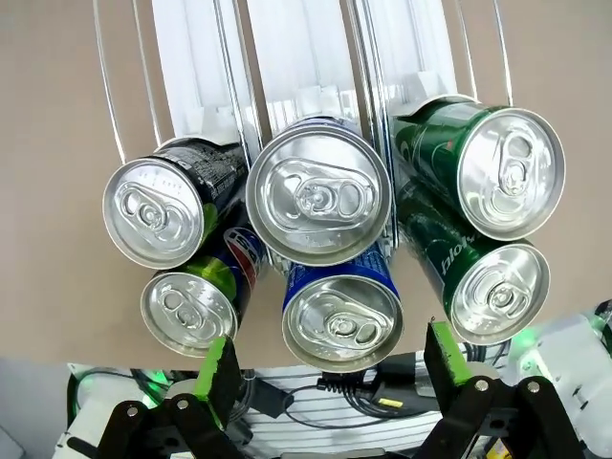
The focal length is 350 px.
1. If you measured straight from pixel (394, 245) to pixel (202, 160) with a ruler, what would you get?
Estimated: 6.6 inches.
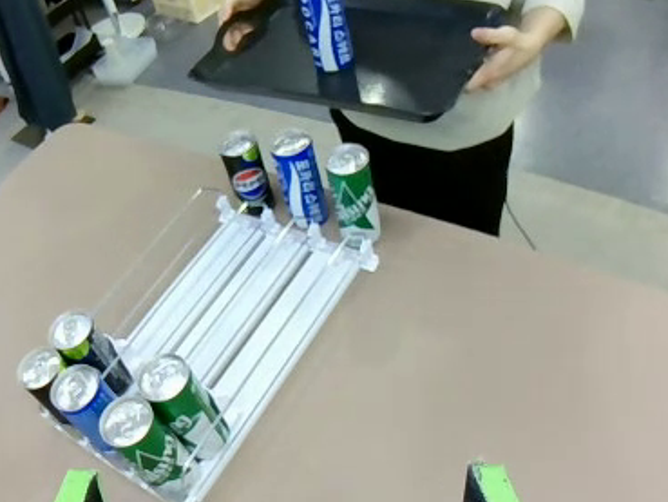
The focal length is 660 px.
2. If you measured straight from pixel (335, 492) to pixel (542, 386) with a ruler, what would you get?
Estimated: 9.5 inches.
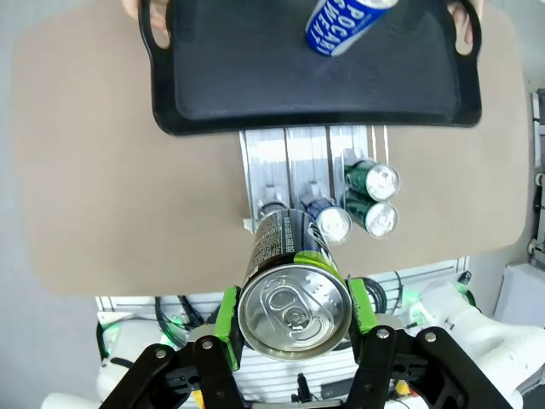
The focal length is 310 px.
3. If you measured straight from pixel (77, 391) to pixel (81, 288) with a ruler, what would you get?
Estimated: 74.5 inches.
